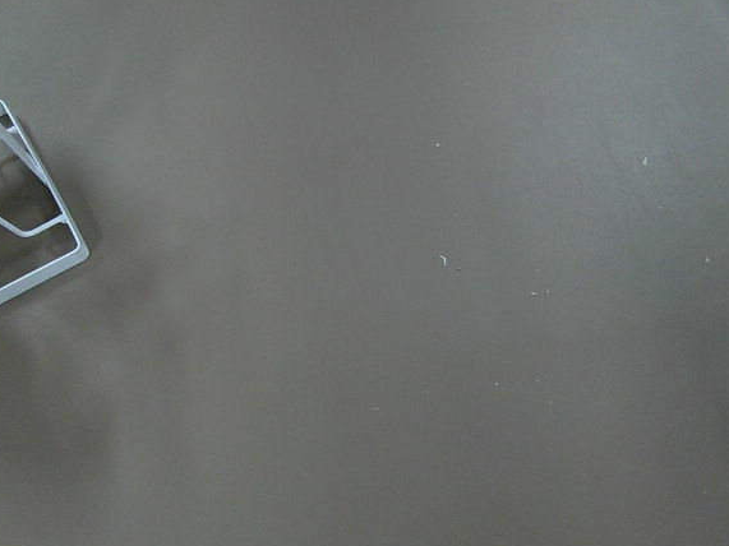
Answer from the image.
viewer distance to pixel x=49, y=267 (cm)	36
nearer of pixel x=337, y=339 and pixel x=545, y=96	pixel x=337, y=339
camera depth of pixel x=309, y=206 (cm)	39
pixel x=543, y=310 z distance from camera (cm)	38
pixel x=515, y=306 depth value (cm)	38
